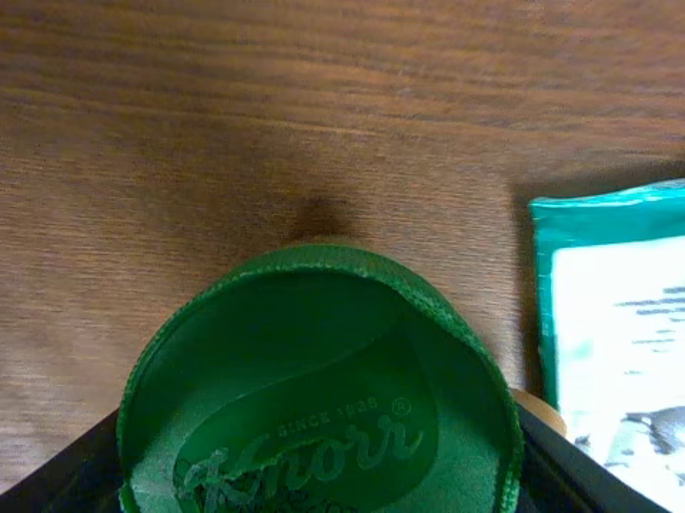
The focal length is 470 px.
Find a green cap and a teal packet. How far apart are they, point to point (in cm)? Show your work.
Green cap: pixel (317, 401), depth ≈ 7.4 cm
Teal packet: pixel (657, 251), depth ≈ 16.4 cm
Gap across the image ≈ 12.3 cm
Depth gap = 16.4 − 7.4 = 9.0 cm
Straight-line distance = √(gap across the image² + depth gap²) = √(12.3² + 9.0²) = 15.2 cm
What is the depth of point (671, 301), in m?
0.17
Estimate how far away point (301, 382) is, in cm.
7.4
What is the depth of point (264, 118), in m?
0.17
